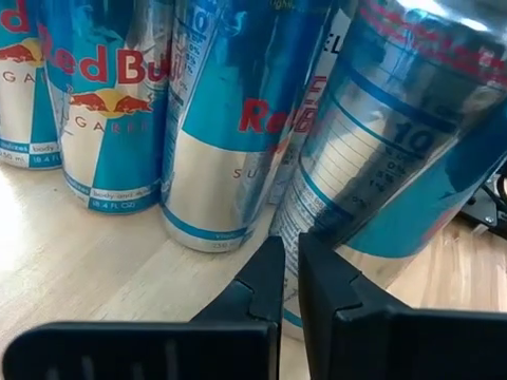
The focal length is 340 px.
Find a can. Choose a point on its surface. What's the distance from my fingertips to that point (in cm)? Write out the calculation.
Where the fingertips would meet: at (284, 252), depth ≈ 11.0 cm
Can: at (453, 70), depth ≈ 6.9 cm
Forward = object depth − fingertip depth = 6.9 − 11.0 = -4.1 cm
Right of the fingertips ≈ 3.1 cm
Down from the fingertips ≈ -4.4 cm
Total distance = √(forward² + right² + down²) = √((-4.1)² + 3.1² + (-4.4)²) = 6.8 cm
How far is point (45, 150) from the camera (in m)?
0.167
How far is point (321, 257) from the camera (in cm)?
8.6
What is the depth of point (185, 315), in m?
0.143
